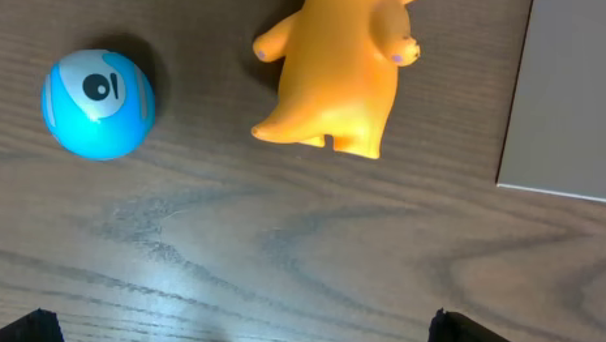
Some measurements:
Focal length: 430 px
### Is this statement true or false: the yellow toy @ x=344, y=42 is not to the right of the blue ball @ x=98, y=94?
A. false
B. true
A

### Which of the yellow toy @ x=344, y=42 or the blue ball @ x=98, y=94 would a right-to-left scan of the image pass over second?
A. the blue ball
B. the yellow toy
A

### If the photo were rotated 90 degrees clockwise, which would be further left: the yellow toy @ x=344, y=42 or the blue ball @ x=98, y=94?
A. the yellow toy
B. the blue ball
B

